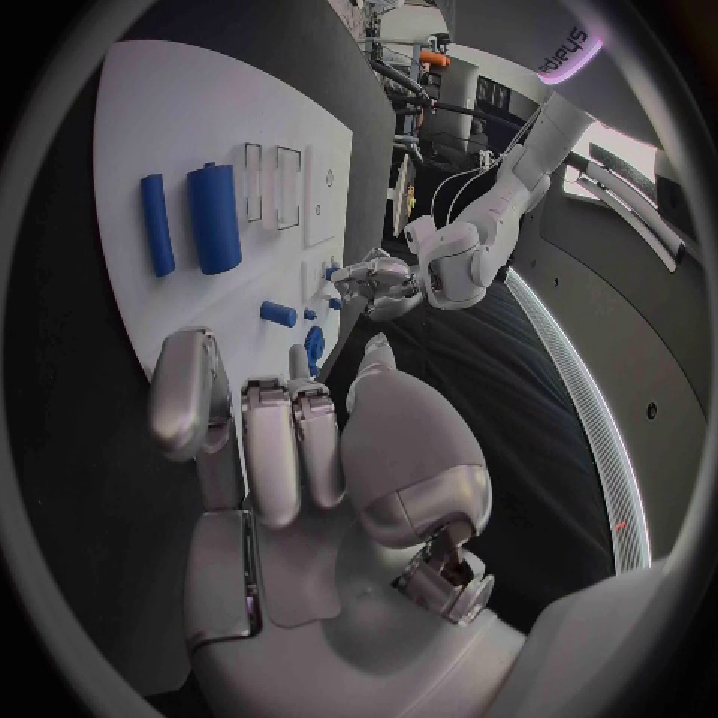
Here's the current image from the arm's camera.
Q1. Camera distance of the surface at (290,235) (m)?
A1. About 0.217 m

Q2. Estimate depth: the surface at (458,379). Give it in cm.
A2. About 103.5 cm

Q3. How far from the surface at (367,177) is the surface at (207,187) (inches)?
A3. About 17.7 in

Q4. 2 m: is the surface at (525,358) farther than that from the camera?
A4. No

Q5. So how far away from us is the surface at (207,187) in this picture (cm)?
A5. About 8.6 cm

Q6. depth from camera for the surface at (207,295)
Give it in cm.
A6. About 13.2 cm

